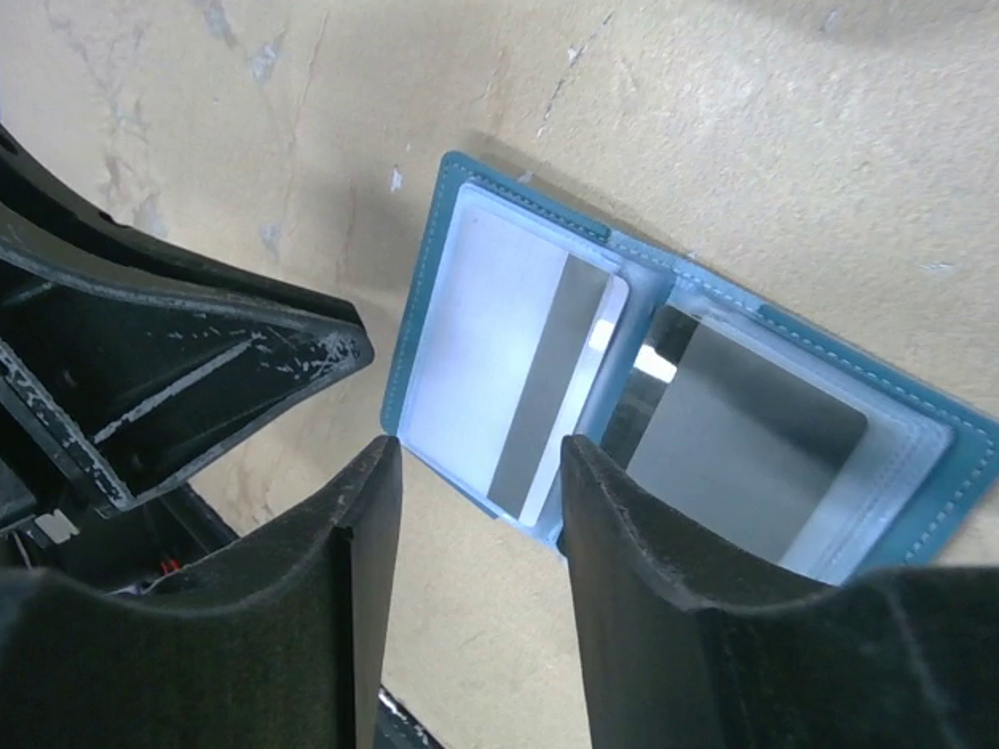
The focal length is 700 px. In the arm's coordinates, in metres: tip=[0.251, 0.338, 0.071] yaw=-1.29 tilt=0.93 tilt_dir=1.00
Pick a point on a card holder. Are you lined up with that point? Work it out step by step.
Card holder: pixel (575, 332)
Where the gripper would land, going straight down: (607, 398)
Offset right in the image ≈ -0.010 m
Offset up in the image ≈ 0.016 m
Image right, in the arm's axes = (cos(yaw), sin(yaw)) = (cos(-1.29), sin(-1.29)) = (0.277, -0.961)
Image up, in the arm's axes = (-sin(yaw), cos(yaw)) = (0.961, 0.277)
Move = offset right × image right + offset up × image up = -0.010 × (0.277, -0.961) + 0.016 × (0.961, 0.277) = (0.013, 0.014) m
New position = tip + move = (0.251, 0.338) + (0.013, 0.014) = (0.264, 0.352) m
Distance to move = √(0.013² + 0.014²) = 0.019 m
Lined up (within 0.02 m)? 0.019 < 0.02, so yes
